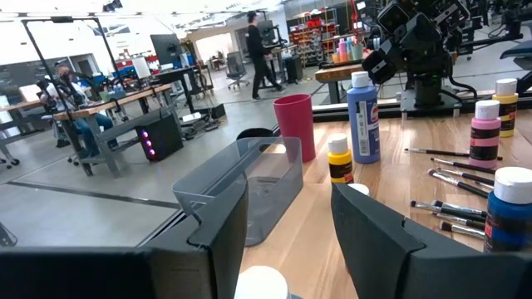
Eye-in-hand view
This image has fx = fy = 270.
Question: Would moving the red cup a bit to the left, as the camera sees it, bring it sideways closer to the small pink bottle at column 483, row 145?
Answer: no

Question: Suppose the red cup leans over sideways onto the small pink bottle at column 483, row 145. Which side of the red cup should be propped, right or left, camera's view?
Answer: right

